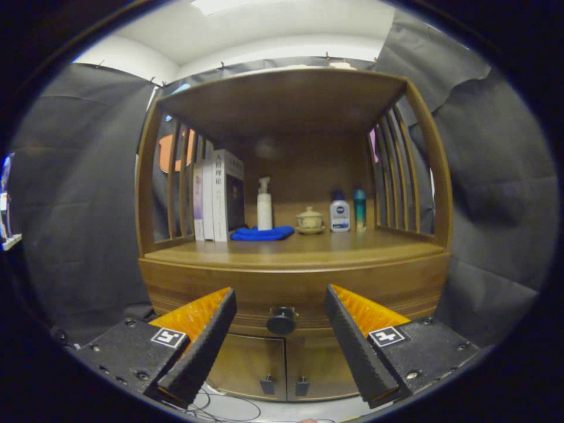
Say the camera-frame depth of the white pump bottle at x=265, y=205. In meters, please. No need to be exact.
I'd say 0.55 meters.
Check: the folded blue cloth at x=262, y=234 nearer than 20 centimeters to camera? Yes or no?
No.
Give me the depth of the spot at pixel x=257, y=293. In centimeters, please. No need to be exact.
It's roughly 24 centimeters from the lens.
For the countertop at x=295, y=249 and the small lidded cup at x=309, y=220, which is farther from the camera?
The farther one is the small lidded cup.
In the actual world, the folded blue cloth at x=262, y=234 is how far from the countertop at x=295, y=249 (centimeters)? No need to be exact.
About 15 centimeters apart.
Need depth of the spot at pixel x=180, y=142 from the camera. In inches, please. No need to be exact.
Estimated at 17 inches.
